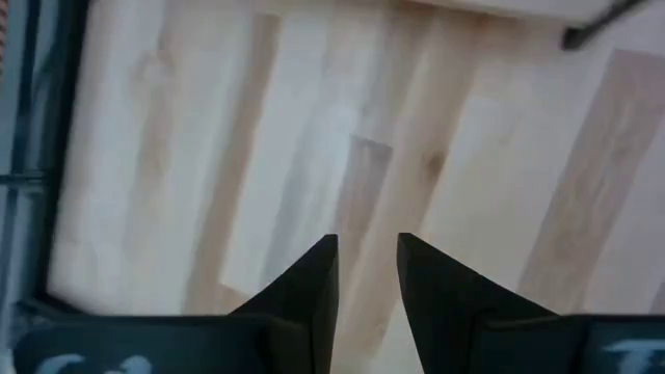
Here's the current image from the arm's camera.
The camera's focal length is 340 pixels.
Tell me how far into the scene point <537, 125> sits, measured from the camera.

0.262 metres

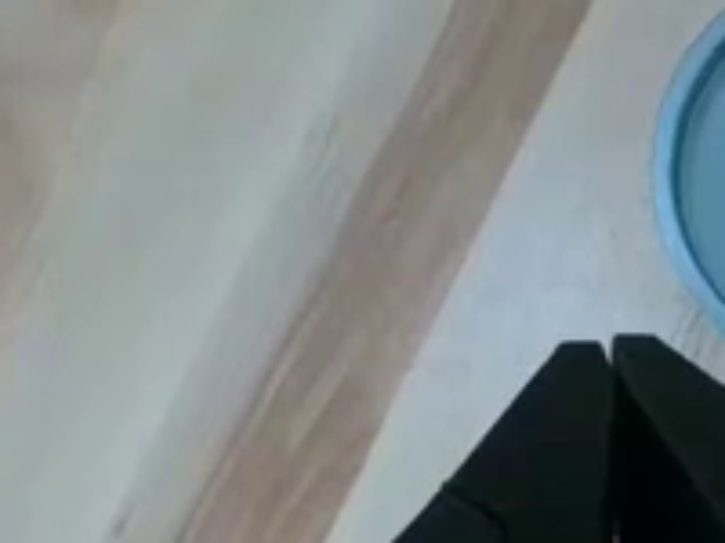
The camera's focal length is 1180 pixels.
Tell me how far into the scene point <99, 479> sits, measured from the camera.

0.259 metres

